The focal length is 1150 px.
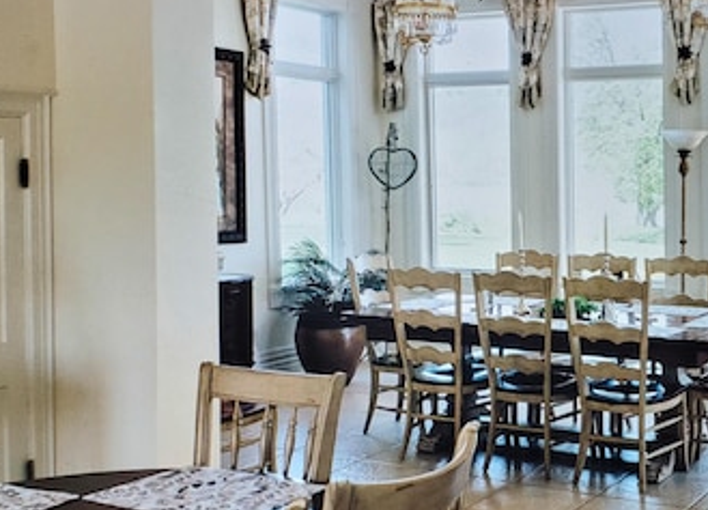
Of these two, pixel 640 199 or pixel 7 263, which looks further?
pixel 640 199

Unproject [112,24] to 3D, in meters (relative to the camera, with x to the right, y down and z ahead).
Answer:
(-0.92, -0.88, 4.52)

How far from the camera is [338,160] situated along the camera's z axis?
9.54 metres

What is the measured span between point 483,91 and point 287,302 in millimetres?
2484

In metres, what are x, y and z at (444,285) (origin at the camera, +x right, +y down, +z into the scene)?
(0.49, 0.16, 6.14)

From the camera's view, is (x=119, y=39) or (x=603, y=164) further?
(x=603, y=164)

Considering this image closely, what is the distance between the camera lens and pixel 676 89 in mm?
8542

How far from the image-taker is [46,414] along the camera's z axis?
4701 mm

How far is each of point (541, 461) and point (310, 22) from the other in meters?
4.60

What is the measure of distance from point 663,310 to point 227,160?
3.29 metres

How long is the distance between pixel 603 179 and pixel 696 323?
3.18 m

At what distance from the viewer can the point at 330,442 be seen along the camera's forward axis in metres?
2.93

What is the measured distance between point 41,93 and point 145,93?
46 cm

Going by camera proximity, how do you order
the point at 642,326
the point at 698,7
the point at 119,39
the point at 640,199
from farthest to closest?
the point at 640,199, the point at 698,7, the point at 642,326, the point at 119,39

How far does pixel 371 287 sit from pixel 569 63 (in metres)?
2.41

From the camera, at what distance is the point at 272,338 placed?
28.3 feet

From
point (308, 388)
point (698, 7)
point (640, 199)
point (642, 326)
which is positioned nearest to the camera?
point (308, 388)

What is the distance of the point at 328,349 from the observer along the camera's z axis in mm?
8143

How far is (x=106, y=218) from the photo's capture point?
4.56m

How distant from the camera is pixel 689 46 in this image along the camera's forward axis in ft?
27.7

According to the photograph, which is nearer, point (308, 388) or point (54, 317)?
point (308, 388)

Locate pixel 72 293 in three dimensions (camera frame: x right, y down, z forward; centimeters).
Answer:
(-112, 16, 467)

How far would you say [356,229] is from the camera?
9.63 m
